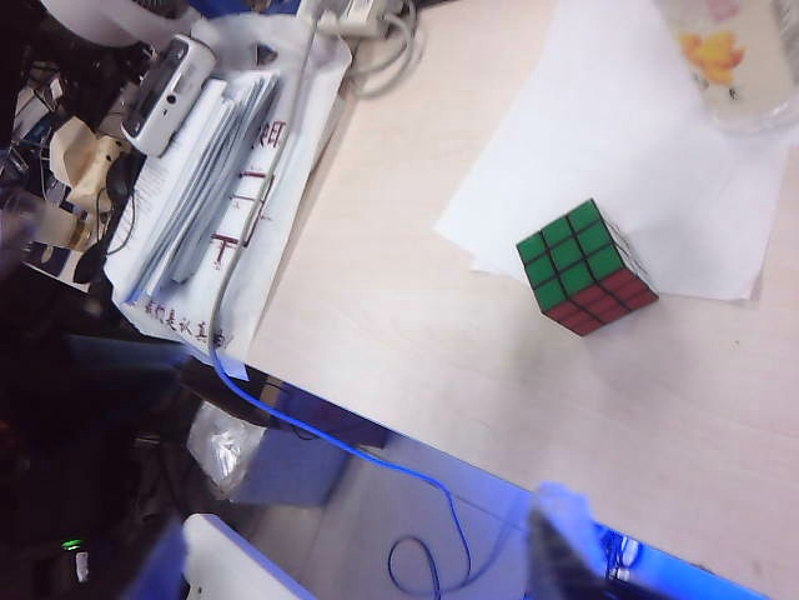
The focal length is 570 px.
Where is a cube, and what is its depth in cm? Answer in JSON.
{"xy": [587, 278], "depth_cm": 34.3}
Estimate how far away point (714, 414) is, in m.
0.328
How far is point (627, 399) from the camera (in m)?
0.362
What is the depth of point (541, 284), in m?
0.362
